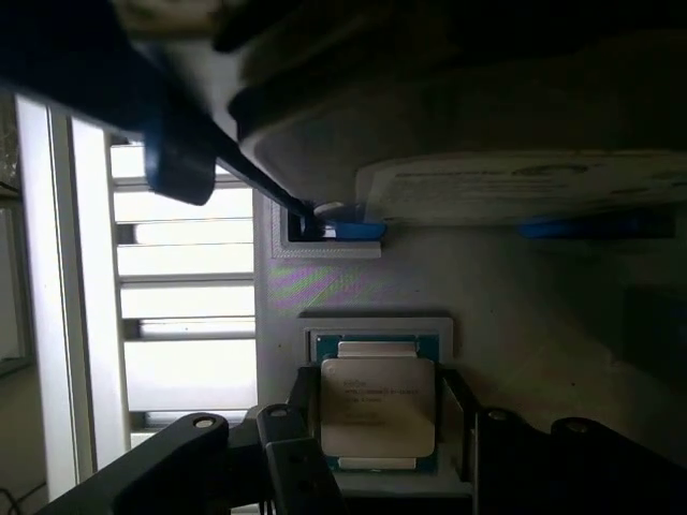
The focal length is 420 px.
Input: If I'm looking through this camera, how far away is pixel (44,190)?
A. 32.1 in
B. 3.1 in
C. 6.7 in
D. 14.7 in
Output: C
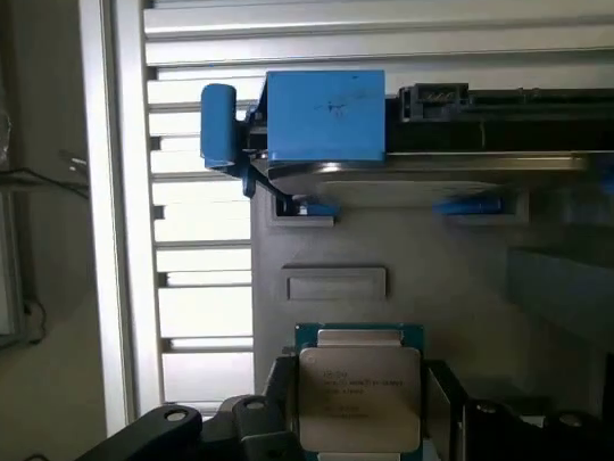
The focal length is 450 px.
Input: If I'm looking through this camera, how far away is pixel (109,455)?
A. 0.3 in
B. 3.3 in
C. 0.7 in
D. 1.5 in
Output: B
